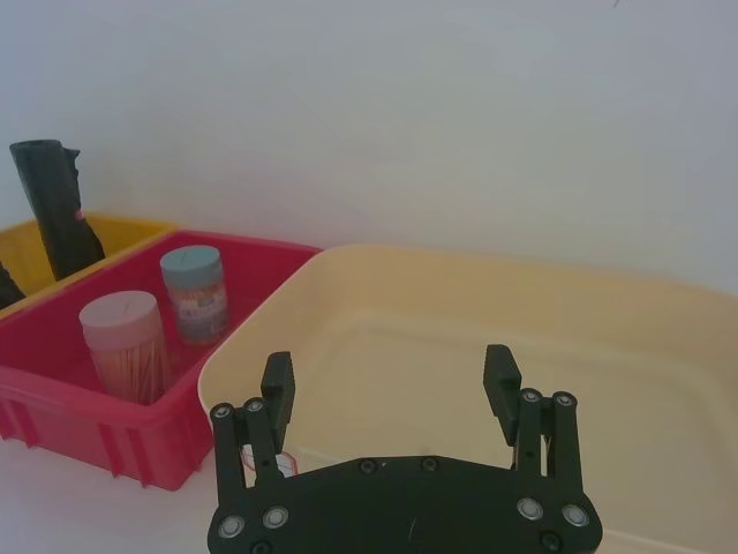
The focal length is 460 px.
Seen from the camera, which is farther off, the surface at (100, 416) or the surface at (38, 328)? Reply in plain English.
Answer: For the surface at (100, 416) versus the surface at (38, 328), the deeper object is the surface at (38, 328).
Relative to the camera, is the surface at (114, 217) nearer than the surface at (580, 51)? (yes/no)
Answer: No
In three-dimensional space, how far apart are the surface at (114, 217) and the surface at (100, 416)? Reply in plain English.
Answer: Measured point to point, the surface at (114, 217) and the surface at (100, 416) are 34.9 centimetres apart.
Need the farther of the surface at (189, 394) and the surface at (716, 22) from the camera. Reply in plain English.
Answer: For the surface at (189, 394) versus the surface at (716, 22), the deeper object is the surface at (716, 22).
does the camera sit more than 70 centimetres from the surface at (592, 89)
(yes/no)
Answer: No
